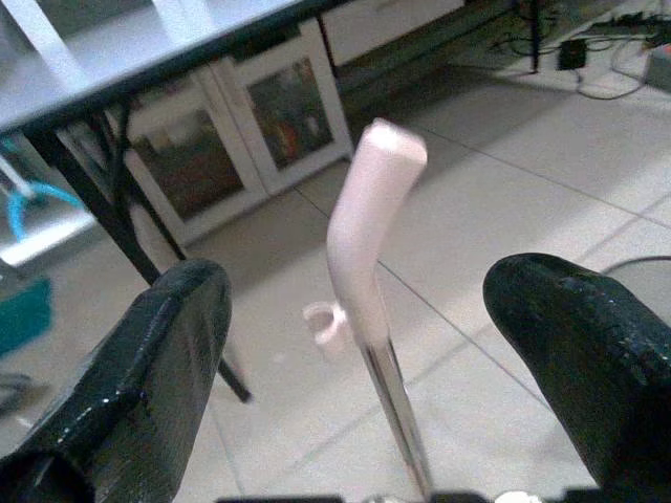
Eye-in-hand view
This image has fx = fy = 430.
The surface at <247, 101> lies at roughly 121 cm from the camera.
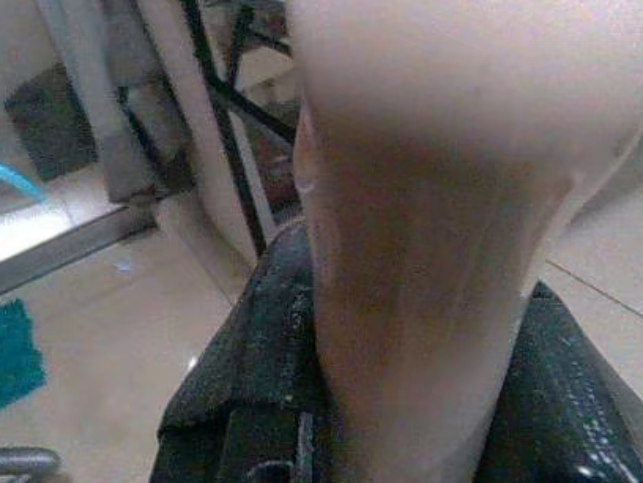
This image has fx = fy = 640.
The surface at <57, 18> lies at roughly 124 cm from the camera.
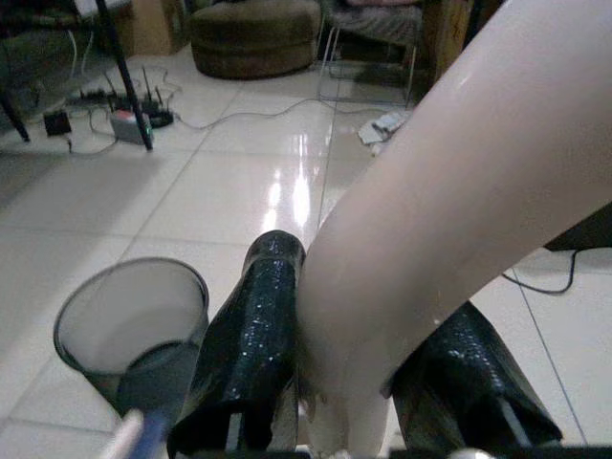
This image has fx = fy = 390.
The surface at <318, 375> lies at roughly 7 cm from the camera.
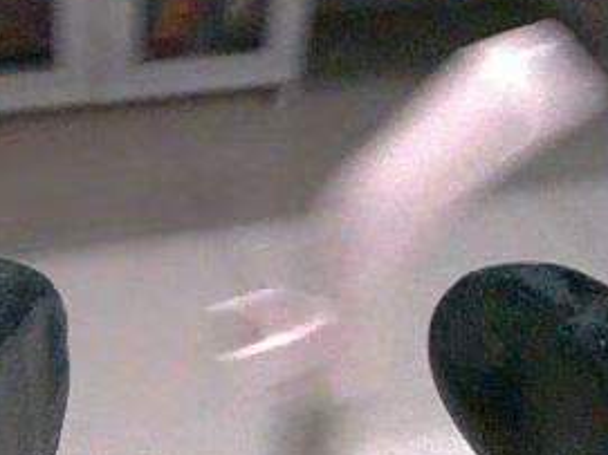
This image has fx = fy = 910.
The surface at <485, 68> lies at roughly 23 cm from the camera.
